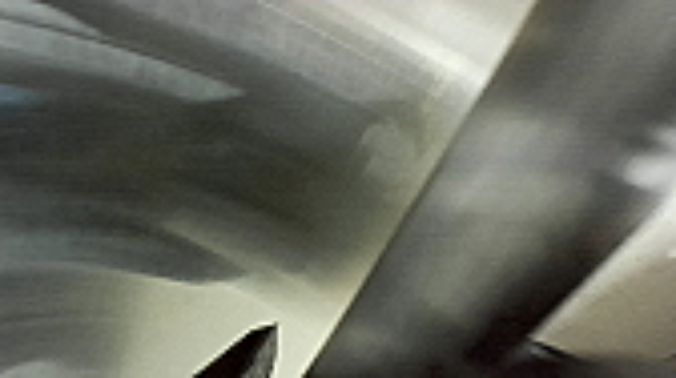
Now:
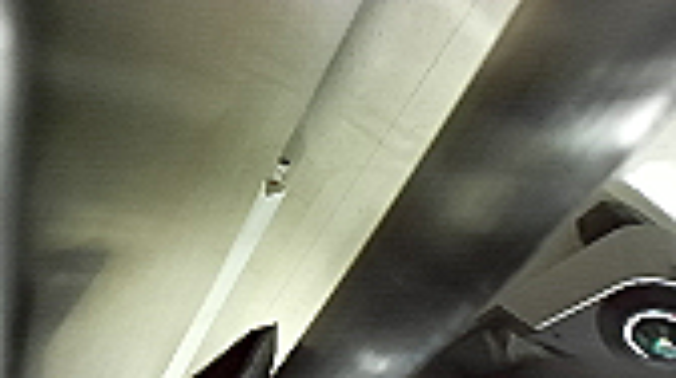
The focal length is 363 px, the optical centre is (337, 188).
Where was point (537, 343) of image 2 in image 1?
out of view
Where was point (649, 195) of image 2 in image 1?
out of view
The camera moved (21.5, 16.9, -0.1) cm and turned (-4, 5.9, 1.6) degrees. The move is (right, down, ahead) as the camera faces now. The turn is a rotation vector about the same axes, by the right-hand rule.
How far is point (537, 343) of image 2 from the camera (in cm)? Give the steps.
Same point in image 1: out of view, so can't triangulate
Depth: about 41.2 cm
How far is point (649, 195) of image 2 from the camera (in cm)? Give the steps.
Same point in image 1: out of view, so can't triangulate
Depth: about 55.2 cm
